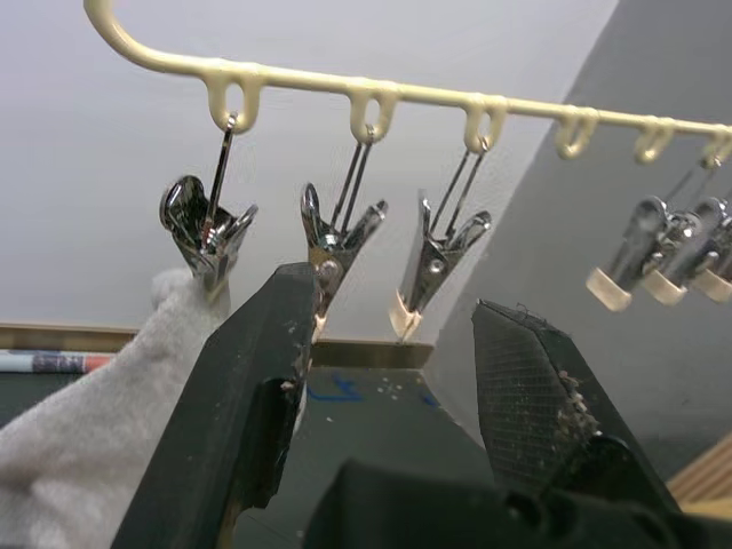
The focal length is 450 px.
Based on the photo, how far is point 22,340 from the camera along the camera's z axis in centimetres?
81.8

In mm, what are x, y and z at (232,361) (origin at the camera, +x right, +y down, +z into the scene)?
(-20, 13, 68)

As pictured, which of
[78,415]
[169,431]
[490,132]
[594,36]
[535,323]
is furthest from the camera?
[594,36]

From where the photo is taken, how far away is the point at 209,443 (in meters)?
0.06

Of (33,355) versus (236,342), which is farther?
(33,355)

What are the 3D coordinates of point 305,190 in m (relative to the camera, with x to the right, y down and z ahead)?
(-0.027, -0.038, 0.207)

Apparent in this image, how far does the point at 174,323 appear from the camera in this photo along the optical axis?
5.22 inches

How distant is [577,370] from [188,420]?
0.202 feet

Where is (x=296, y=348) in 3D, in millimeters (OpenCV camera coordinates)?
(-10, 11, 69)

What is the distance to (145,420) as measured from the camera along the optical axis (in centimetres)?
13.0

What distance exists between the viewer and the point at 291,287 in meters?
0.09

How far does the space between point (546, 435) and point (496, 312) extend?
1.23 inches

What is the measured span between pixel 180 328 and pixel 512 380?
0.10 meters

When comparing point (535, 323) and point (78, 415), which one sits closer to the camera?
point (535, 323)

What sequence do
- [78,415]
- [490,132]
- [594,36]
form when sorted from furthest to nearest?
[594,36] → [490,132] → [78,415]

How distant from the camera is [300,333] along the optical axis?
72 millimetres

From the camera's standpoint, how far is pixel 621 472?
62 mm

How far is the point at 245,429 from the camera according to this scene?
61 millimetres

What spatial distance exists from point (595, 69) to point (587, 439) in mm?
935

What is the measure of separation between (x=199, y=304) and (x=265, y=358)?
0.248 ft

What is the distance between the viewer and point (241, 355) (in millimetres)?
69

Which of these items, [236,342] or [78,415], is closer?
[236,342]
